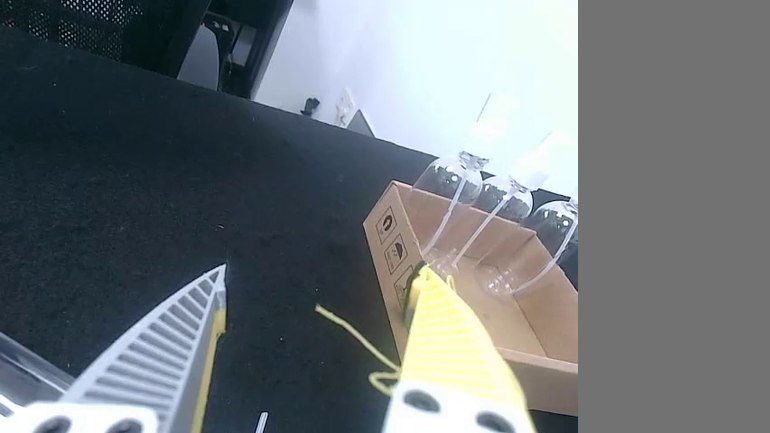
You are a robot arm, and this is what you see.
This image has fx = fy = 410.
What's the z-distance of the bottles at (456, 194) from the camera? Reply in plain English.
From the viewpoint of this photo, the bottles at (456, 194) are 32.8 cm away.

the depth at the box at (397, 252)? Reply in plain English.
The picture puts the box at (397, 252) at a depth of 31.6 cm.

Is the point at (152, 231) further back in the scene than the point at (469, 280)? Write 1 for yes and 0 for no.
0

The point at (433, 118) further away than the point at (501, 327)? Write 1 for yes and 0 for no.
1

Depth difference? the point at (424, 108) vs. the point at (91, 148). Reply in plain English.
The range offset of the point at (424, 108) beyond the point at (91, 148) is 85.8 cm.

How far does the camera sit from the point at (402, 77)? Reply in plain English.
Along the camera's viewing axis, the point at (402, 77) is 128.7 cm out.

